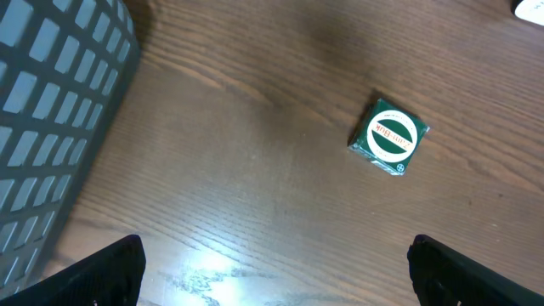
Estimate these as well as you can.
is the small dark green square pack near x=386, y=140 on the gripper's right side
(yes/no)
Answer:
yes
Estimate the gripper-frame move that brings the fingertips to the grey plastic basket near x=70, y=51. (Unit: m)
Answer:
0.147 m left; 0.052 m up; 0.140 m forward
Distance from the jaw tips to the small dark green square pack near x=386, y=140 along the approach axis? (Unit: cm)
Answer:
about 20.3 cm
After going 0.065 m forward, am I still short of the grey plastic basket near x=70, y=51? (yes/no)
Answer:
yes
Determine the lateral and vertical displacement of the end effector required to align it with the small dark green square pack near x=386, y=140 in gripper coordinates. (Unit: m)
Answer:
0.122 m right; 0.046 m down
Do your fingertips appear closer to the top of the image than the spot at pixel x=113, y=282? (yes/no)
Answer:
yes
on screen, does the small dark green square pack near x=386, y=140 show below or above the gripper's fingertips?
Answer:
above
